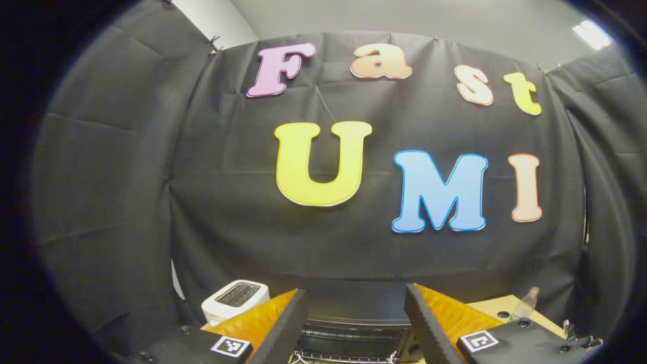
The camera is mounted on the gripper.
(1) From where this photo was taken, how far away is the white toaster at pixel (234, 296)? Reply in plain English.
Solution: The distance from the camera to the white toaster at pixel (234, 296) is 49.4 cm.
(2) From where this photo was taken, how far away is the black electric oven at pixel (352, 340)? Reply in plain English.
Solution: The distance from the camera to the black electric oven at pixel (352, 340) is 43.7 cm.
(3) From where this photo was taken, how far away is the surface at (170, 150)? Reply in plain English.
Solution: The distance from the camera to the surface at (170, 150) is 79.6 cm.
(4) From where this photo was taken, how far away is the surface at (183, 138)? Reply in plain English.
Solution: The distance from the camera to the surface at (183, 138) is 84.4 cm.
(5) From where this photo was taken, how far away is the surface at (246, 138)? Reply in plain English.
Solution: The distance from the camera to the surface at (246, 138) is 82.5 cm.
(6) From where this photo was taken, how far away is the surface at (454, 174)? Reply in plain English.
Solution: The distance from the camera to the surface at (454, 174) is 66.3 cm.
